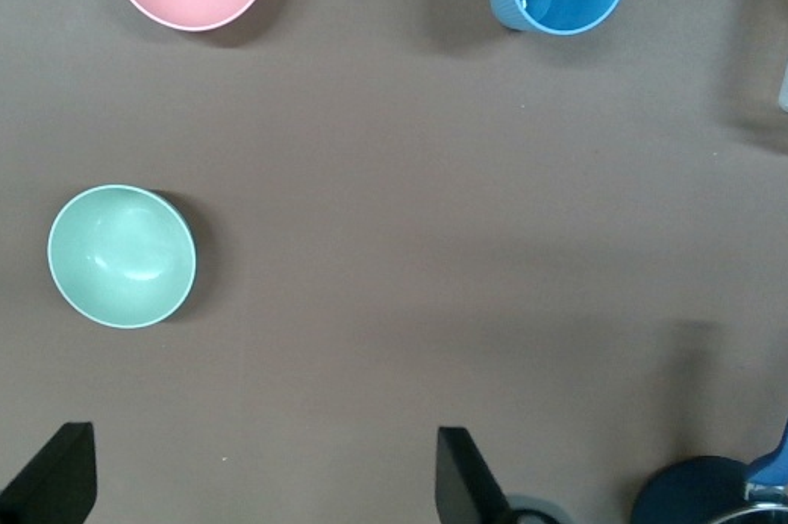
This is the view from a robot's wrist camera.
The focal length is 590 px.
- width of the green bowl seen at (118, 246) (centimeters)?
- Probably around 13.1cm.
